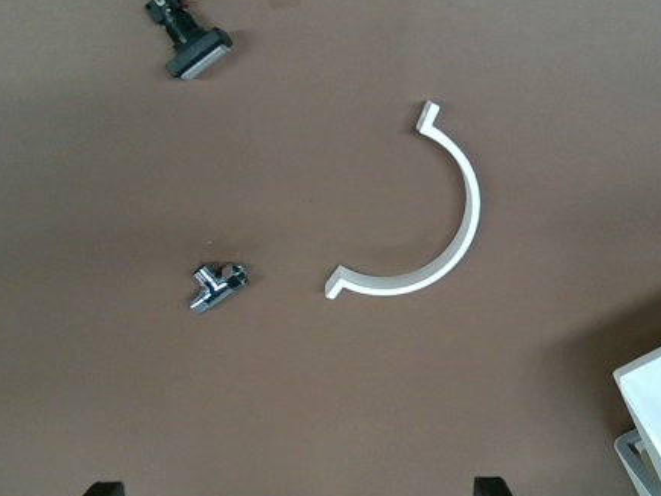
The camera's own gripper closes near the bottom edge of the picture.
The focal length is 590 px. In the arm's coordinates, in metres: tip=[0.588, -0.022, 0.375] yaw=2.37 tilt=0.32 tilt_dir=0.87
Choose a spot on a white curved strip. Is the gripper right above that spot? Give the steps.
White curved strip: at (344, 277)
Spot straight below the gripper: (316, 168)
Offset right in the image: about 0.022 m
Offset up in the image: about -0.097 m
Image right, in the arm's axes = (cos(yaw), sin(yaw)) = (cos(2.37), sin(2.37)) = (-0.717, 0.697)
Image up, in the arm's axes = (-sin(yaw), cos(yaw)) = (-0.697, -0.717)
Move = offset right * image right + offset up * image up = 0.022 * (-0.717, 0.697) + (-0.097) * (-0.697, -0.717) = (0.052, 0.085) m
New position = tip + move = (0.588, -0.022) + (0.052, 0.085) = (0.640, 0.063) m
Distance to move = sqrt(0.052^2 + 0.085^2) = 0.100 m
Lined up (within 0.02 m)? 0.100 >= 0.02, so no
